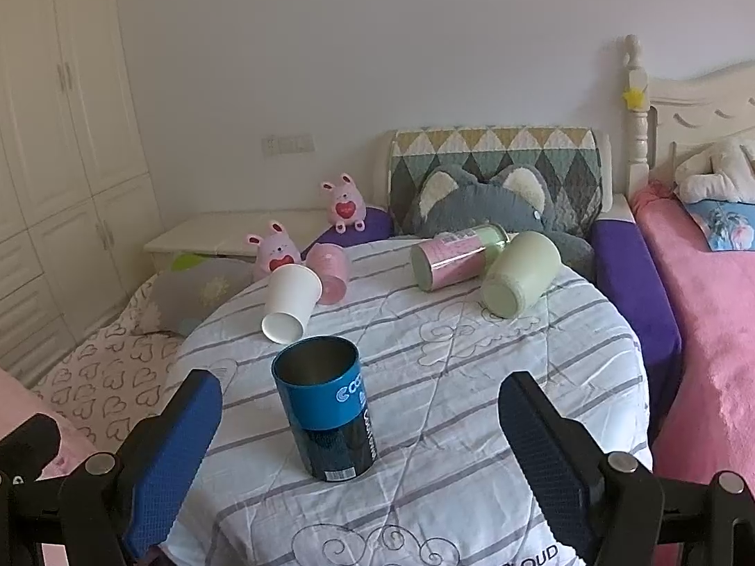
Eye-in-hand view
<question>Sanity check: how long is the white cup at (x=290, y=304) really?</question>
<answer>10.6cm</answer>
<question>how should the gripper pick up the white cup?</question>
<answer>gently, so it doesn't get crushed</answer>
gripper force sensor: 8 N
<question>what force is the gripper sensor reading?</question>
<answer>the gripper force sensor reads 8 N.</answer>
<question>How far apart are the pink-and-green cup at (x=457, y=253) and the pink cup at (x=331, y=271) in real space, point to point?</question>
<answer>17.0cm</answer>
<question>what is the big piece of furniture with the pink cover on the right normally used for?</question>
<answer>it's a bed, so it's normally used for sleeping.</answer>
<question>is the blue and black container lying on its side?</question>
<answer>no, it's standing upright.</answer>
